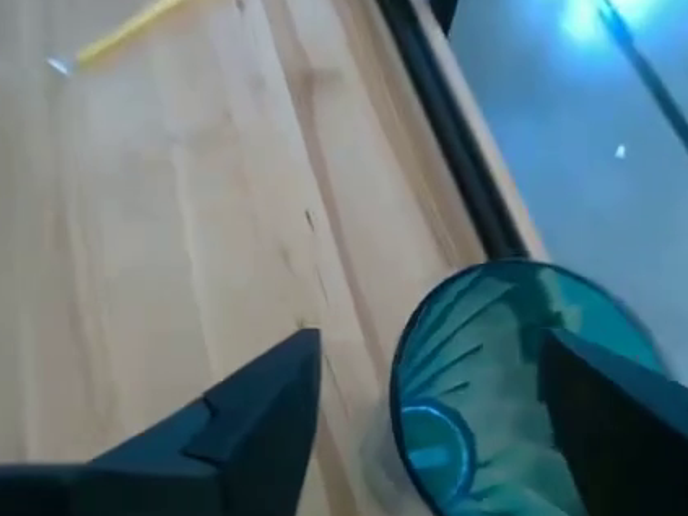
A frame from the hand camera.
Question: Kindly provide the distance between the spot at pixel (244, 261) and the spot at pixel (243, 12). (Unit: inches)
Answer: Roughly 8.5 inches

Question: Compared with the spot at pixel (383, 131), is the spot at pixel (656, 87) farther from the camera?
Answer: Yes

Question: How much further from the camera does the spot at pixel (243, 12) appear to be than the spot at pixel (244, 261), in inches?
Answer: Roughly 3.7 inches

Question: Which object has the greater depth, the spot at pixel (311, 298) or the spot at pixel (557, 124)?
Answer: The spot at pixel (557, 124)

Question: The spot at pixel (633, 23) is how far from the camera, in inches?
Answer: Roughly 75.3 inches

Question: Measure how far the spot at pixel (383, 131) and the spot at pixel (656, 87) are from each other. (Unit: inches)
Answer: Roughly 71.7 inches

